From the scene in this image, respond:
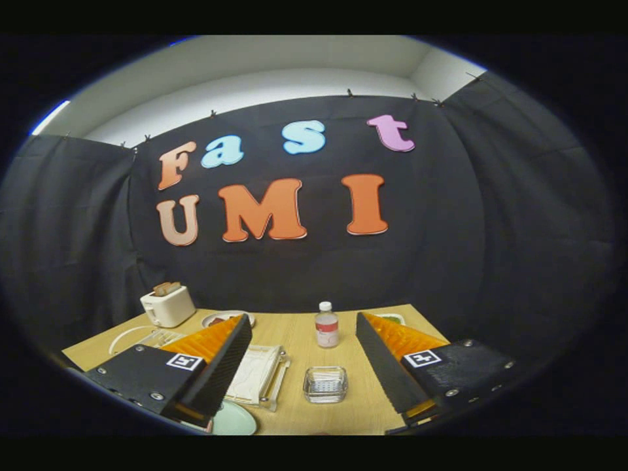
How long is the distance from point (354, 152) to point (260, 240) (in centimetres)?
51.4

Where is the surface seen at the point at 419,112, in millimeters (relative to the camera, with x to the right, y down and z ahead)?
(462, -603, 686)

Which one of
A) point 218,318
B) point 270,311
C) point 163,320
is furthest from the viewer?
point 270,311

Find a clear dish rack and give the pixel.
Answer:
(259, 379)

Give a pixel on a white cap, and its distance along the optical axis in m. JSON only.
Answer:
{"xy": [326, 306], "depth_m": 0.489}

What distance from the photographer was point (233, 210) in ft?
2.58

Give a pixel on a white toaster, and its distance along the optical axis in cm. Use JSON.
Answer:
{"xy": [168, 305], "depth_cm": 58.9}

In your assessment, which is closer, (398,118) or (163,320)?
(163,320)

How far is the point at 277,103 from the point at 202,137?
374 mm

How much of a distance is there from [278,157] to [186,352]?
791 mm

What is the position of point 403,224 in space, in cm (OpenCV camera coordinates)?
(32.5, -5.0, 73.2)

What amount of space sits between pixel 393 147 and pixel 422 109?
0.29 meters

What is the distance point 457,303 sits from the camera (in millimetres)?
716

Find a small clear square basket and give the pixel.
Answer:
(324,384)

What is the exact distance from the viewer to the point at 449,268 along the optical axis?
71.7 cm

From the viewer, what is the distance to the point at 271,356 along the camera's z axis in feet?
1.35

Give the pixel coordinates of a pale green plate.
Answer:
[233, 420]

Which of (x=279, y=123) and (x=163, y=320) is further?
(x=279, y=123)

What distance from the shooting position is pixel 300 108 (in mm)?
731

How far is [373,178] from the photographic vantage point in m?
0.73

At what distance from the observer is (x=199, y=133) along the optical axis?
2.557 ft

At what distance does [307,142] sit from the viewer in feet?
2.44

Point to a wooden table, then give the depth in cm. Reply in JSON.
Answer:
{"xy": [290, 337], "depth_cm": 59.1}
